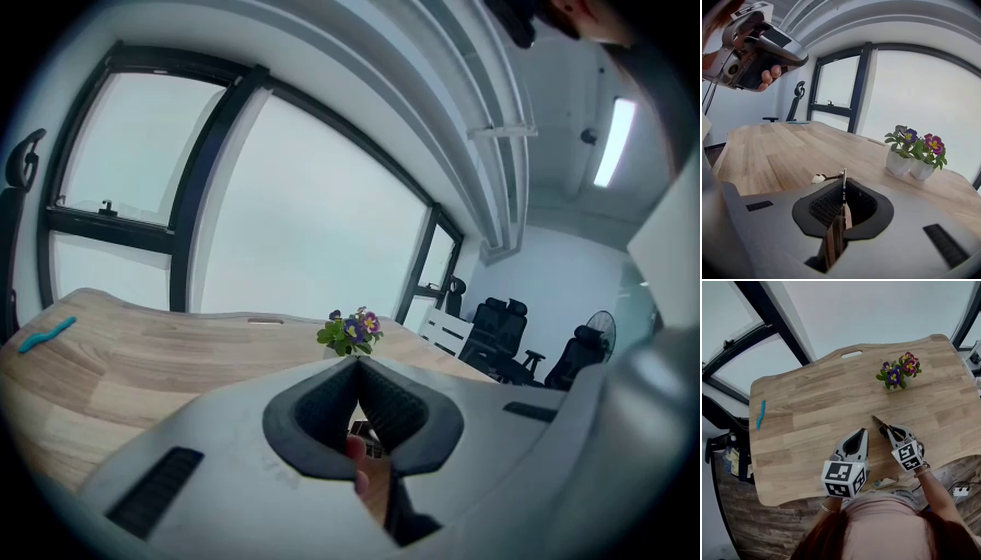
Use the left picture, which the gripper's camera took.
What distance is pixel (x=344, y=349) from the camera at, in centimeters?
About 34.7 cm
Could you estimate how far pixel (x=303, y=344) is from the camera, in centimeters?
About 45.8 cm
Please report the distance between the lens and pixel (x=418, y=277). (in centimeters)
About 153.7 cm
